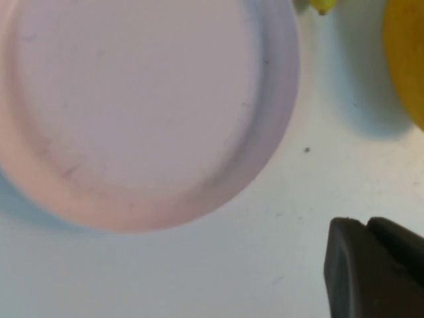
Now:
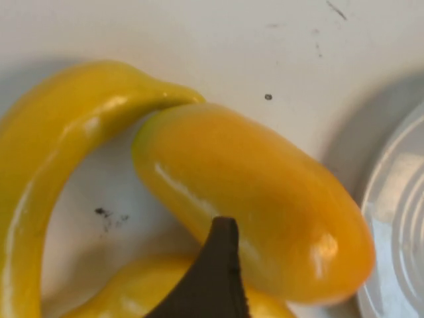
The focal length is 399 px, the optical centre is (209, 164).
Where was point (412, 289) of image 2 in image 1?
out of view
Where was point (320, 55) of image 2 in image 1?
out of view
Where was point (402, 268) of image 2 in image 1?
out of view
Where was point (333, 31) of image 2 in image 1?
out of view
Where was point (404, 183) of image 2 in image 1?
out of view
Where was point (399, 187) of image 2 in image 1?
out of view
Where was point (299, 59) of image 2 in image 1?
out of view
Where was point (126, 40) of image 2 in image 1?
out of view
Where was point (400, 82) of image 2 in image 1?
out of view
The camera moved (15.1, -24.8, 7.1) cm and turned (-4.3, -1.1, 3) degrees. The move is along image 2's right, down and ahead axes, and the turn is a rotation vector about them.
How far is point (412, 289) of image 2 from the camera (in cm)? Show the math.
In image 1: out of view, so can't triangulate
Estimated depth ~ 23.7 cm
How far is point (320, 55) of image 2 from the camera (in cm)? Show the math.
In image 1: out of view, so can't triangulate
Estimated depth ~ 22.1 cm
